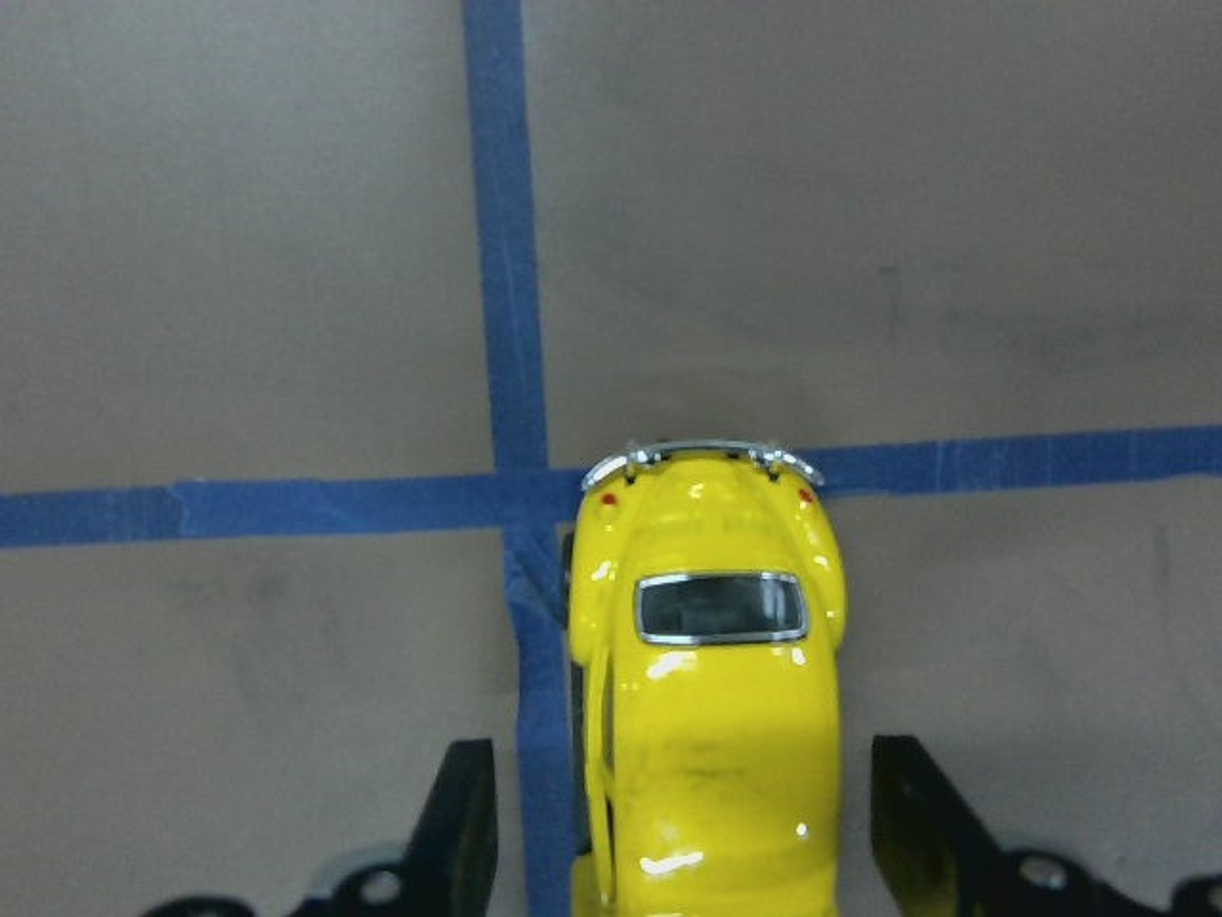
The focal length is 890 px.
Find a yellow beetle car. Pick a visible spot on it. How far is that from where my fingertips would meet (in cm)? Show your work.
Where the fingertips would meet: pixel (680, 778), depth ≈ 16.0 cm
Yellow beetle car: pixel (707, 574), depth ≈ 13.8 cm
Ahead = object depth - fingertip depth = 13.8 - 16.0 = -2.2 cm
Right of the fingertips ≈ 0.3 cm
Down from the fingertips ≈ -4.0 cm
Distance = √(ahead² + right² + down²) = √((-2.2)² + 0.3² + (-4.0)²) = 4.6 cm
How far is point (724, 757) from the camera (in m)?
0.131
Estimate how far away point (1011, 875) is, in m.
0.110
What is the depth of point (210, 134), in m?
0.155
